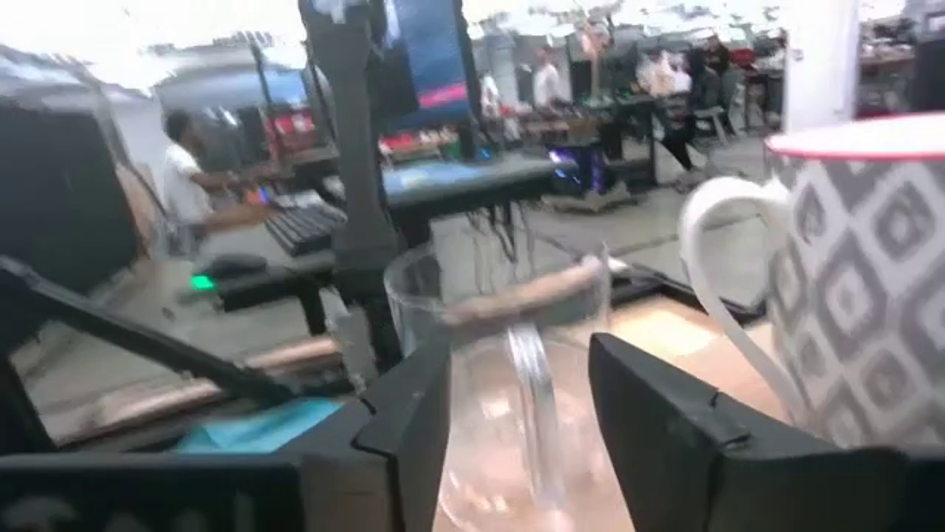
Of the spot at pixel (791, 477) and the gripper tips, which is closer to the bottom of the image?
the spot at pixel (791, 477)
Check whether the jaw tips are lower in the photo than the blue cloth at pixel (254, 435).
no
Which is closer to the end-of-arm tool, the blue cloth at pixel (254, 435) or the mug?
mug
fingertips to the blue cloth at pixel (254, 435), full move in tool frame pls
left 8.7 inches; down 10.0 inches; forward 10.8 inches
